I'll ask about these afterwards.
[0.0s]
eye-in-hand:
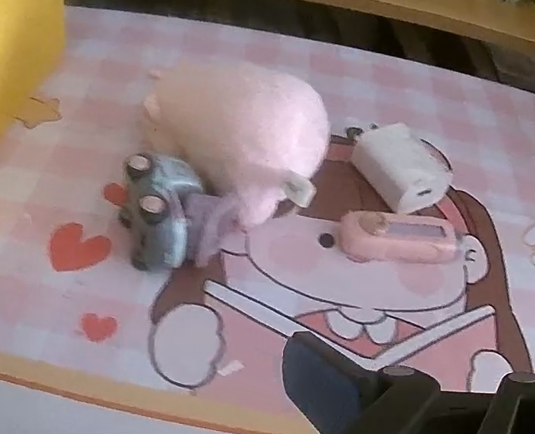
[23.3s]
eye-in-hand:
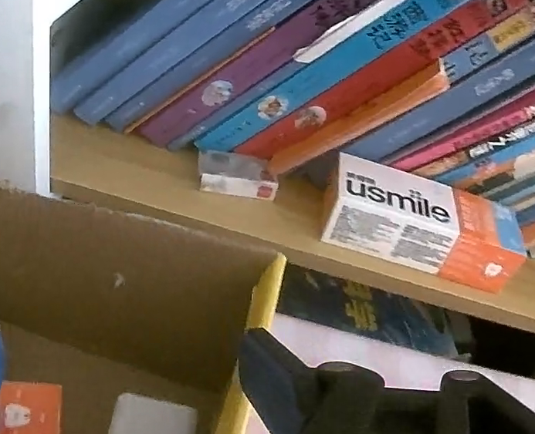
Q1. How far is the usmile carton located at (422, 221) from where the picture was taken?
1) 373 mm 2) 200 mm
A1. 1) 373 mm

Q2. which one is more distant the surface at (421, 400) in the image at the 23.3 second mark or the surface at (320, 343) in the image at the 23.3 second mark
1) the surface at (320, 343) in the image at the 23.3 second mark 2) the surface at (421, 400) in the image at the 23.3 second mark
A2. 1) the surface at (320, 343) in the image at the 23.3 second mark

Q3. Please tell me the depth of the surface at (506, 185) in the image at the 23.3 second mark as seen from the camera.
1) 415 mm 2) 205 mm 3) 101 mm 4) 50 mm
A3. 1) 415 mm

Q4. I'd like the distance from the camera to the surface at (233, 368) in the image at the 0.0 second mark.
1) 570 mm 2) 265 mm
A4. 2) 265 mm

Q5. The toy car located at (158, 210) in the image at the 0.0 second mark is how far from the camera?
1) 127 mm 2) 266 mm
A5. 2) 266 mm

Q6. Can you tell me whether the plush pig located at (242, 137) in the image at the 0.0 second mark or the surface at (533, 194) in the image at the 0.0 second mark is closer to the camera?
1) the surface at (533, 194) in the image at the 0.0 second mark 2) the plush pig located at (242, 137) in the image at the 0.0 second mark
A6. 2) the plush pig located at (242, 137) in the image at the 0.0 second mark

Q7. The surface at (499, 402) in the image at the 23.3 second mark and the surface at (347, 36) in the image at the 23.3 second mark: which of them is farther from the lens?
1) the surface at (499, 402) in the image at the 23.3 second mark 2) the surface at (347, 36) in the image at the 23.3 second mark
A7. 2) the surface at (347, 36) in the image at the 23.3 second mark

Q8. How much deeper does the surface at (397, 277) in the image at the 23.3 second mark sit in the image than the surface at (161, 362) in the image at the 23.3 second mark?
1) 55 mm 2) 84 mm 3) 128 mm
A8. 2) 84 mm

